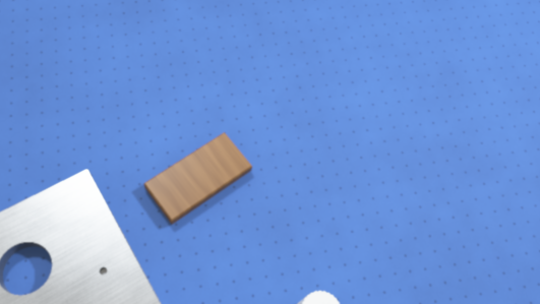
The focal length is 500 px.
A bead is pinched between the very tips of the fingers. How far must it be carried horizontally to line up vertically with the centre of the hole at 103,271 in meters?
0.091
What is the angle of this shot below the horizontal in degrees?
63
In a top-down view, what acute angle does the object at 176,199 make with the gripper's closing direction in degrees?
36
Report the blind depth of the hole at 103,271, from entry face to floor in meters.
0.004
